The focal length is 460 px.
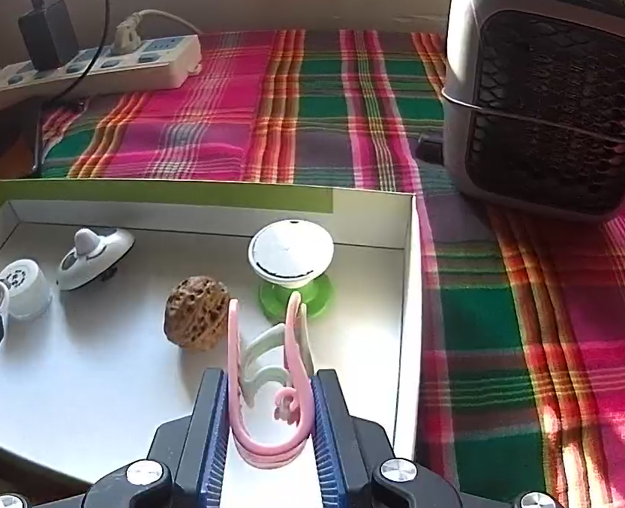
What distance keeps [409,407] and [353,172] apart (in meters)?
0.17

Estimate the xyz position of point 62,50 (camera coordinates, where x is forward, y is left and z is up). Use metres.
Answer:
(0.385, 0.246, 0.209)

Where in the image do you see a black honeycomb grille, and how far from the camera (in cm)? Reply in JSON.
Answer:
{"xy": [557, 94], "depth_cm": 18.7}

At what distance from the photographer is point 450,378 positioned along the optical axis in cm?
17.9

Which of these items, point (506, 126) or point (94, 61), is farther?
point (94, 61)

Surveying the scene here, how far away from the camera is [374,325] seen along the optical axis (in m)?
0.20

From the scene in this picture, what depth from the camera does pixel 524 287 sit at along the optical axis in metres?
0.21

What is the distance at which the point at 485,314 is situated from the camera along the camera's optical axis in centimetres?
20.1

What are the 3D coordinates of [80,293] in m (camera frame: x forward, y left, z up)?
(0.213, 0.117, -0.019)

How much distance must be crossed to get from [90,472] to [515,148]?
24.2cm

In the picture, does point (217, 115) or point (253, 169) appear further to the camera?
point (217, 115)

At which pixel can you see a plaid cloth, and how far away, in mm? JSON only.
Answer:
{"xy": [606, 335], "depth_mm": 189}

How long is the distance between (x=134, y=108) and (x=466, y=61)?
0.27m

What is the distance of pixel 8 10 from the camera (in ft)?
1.50

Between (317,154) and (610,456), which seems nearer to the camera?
(610,456)

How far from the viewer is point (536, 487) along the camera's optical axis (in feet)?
0.47

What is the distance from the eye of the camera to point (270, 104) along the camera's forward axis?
0.34 metres

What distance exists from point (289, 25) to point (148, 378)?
44.7 centimetres

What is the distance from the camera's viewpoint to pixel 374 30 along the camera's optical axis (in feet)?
1.49
